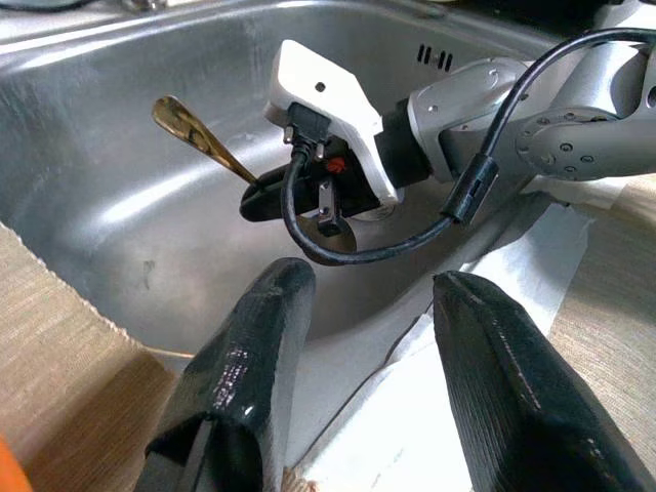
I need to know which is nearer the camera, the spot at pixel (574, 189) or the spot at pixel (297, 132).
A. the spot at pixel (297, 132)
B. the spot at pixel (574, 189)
A

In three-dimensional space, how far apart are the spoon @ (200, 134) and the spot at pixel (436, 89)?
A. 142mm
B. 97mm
A

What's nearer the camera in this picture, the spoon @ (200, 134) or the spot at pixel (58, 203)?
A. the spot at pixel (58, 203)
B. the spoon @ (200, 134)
B

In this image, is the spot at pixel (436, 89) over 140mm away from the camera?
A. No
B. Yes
B

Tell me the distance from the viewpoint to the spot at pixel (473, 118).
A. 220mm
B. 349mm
A

